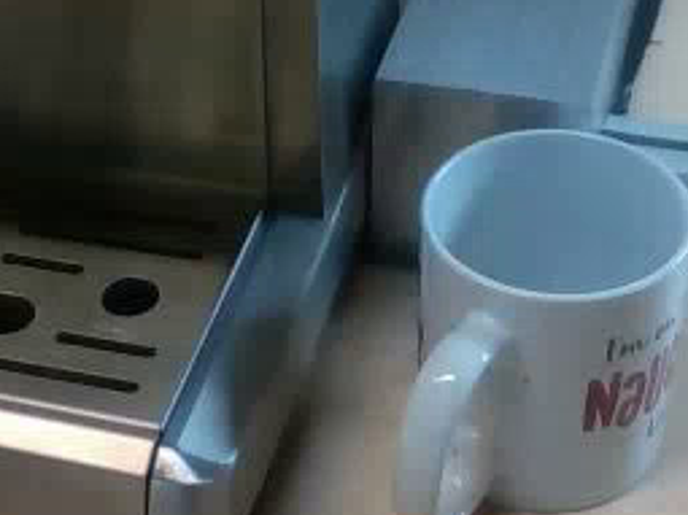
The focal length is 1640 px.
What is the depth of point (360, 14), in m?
0.58
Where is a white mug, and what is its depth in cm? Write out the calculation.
Position in the image: (559, 238)
Endpoints: (531, 508), (568, 133)
Apparent size = √((568 - 531)² + (508 - 133)²) = 377 px
True size ≈ 12.0 cm
Depth = focal length × true size / apparent size = 1640 × 12.0 / 377 = 52.2 cm
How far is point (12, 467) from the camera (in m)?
0.50
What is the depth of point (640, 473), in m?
0.53
